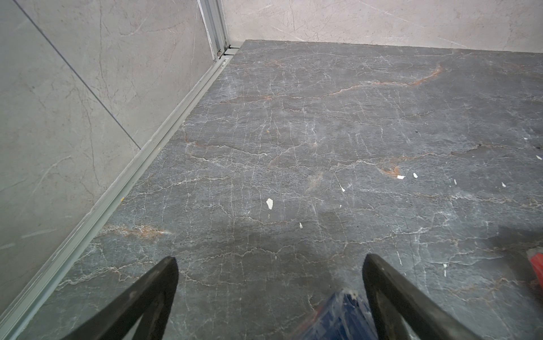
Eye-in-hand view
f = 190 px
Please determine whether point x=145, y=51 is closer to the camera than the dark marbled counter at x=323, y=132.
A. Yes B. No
B.
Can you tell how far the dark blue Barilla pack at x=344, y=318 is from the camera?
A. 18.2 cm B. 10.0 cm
B.
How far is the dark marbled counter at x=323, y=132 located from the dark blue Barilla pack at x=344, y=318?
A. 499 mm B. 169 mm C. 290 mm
B.
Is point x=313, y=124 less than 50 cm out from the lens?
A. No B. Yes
B.
